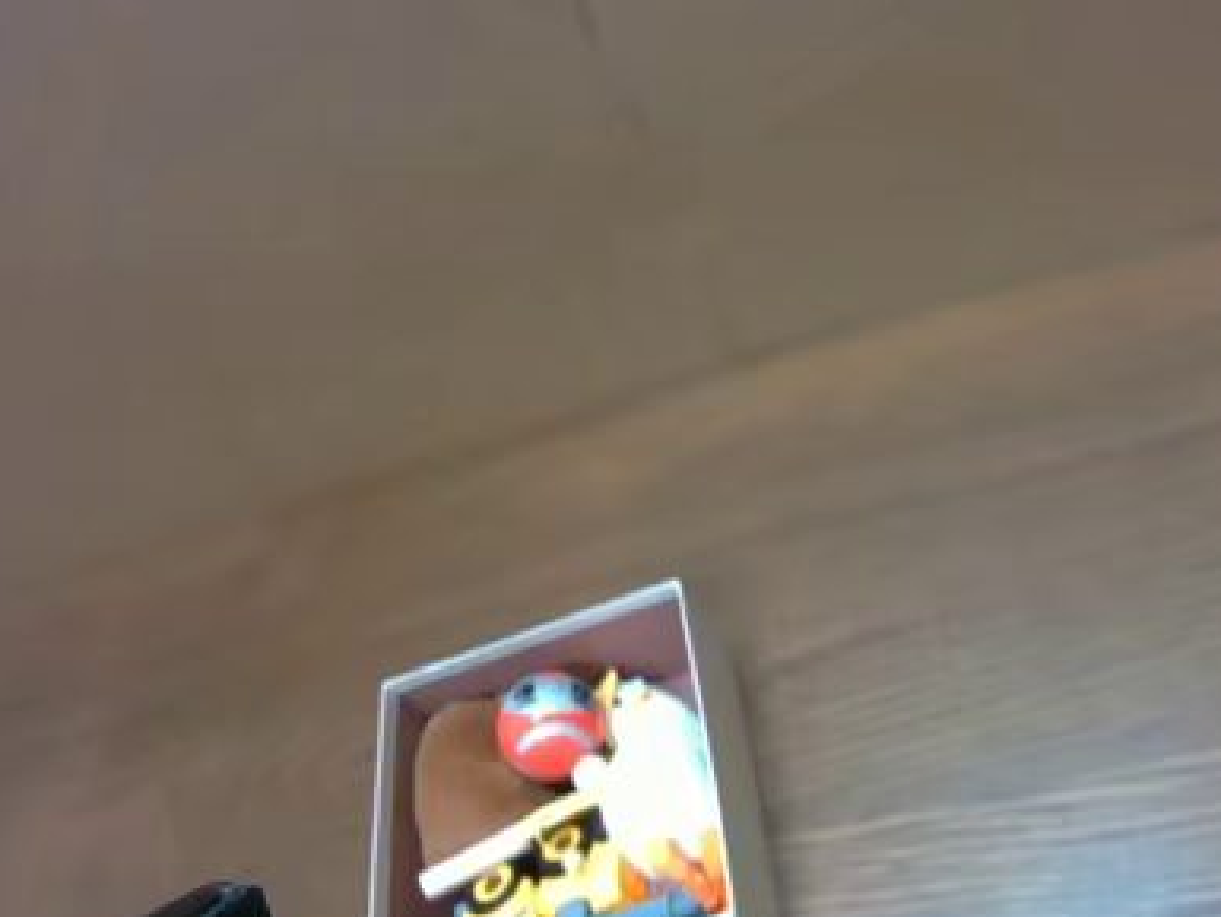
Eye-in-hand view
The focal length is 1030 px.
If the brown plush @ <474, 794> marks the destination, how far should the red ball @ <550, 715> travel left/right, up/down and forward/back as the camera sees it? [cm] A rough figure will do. Left by 4 centimetres, then down by 4 centimetres, then forward by 0 centimetres
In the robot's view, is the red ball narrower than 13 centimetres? Yes
